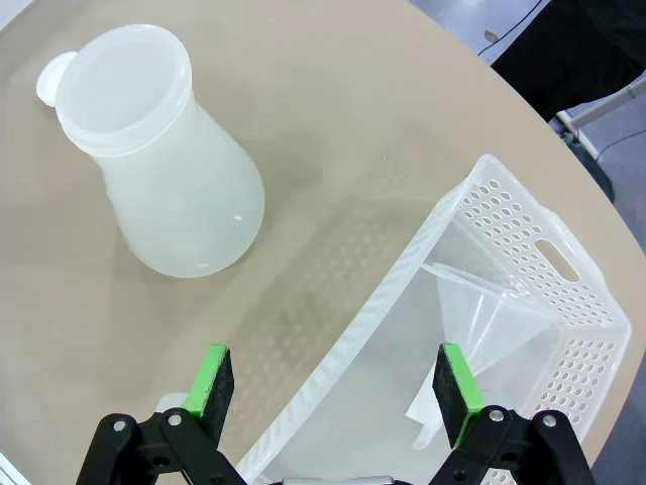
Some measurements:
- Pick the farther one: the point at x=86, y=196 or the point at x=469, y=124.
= point at x=469, y=124
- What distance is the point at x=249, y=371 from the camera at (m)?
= 0.25
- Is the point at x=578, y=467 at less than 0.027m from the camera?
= No.
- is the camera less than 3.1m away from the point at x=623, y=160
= Yes.
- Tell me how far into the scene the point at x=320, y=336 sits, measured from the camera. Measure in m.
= 0.26
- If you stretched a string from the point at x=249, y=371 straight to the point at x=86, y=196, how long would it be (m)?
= 0.18
